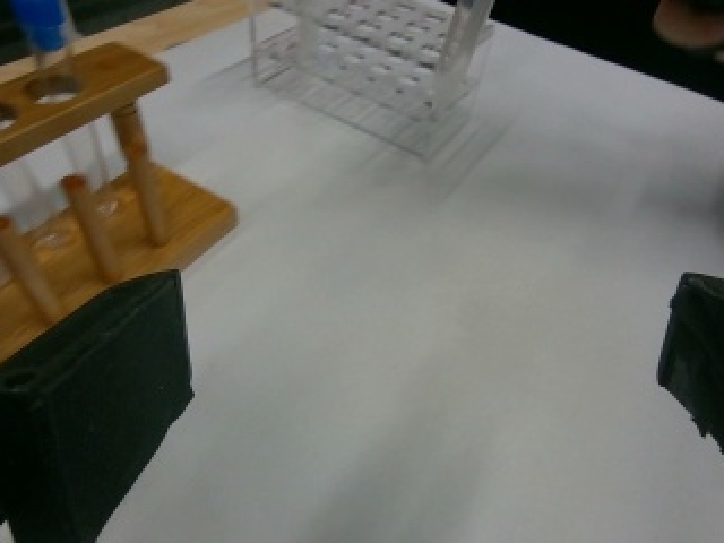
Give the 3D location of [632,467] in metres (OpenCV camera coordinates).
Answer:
(0.119, 0.086, 0.211)

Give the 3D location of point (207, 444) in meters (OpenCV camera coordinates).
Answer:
(-0.063, 0.071, 0.201)

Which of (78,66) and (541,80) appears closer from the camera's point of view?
(78,66)

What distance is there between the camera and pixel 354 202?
1.014 ft

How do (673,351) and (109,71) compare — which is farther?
(109,71)

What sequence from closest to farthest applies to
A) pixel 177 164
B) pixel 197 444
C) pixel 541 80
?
pixel 197 444 < pixel 177 164 < pixel 541 80

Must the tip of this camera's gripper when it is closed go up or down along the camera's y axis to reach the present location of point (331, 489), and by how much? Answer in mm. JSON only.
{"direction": "down", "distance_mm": 80}

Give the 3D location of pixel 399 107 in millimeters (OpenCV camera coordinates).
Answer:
(25, -110, 328)

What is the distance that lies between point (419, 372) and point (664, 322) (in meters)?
0.147

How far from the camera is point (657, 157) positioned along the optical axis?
38.1cm

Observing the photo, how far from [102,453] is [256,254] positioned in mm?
210

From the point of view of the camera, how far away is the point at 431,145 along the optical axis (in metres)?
0.357

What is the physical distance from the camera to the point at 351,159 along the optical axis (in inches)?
13.32

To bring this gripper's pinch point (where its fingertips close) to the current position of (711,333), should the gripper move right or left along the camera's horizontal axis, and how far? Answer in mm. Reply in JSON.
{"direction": "right", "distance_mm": 39}

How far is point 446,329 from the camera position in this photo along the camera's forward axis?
0.825 ft

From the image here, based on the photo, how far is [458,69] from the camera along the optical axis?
315 millimetres

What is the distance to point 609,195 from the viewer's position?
34.1 cm

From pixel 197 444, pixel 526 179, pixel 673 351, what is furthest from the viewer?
pixel 526 179

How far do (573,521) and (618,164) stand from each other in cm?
27.7

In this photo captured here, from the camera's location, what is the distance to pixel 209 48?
421mm

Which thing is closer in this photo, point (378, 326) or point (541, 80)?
point (378, 326)

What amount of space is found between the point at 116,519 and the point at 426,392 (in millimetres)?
133

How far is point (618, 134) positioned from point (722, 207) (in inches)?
3.86

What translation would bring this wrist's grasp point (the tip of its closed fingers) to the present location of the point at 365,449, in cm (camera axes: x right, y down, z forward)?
(-1.2, 6.8, 9.4)

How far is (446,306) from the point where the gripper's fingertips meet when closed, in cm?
15.3

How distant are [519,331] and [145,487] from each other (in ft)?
0.607

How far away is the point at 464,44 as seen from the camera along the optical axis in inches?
11.81
